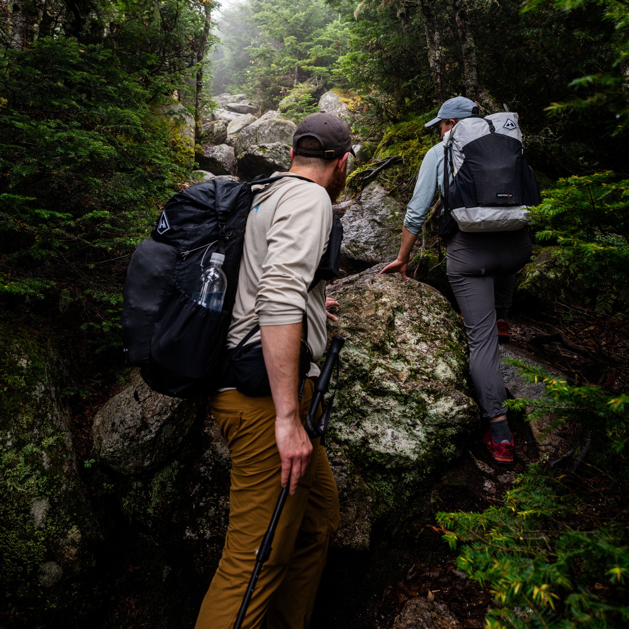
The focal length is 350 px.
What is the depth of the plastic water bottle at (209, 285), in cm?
202.0
